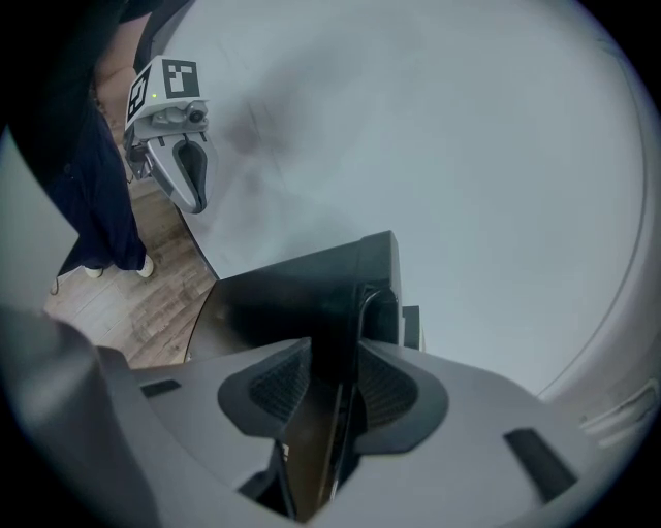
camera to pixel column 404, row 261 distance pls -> 15 in from the camera.
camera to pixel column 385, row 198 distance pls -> 13 in from the camera.
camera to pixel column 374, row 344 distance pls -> 4 in from the camera.
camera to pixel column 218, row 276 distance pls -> 37 in from the camera.
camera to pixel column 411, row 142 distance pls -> 10 in from the camera.
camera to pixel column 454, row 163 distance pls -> 9 in from the camera.
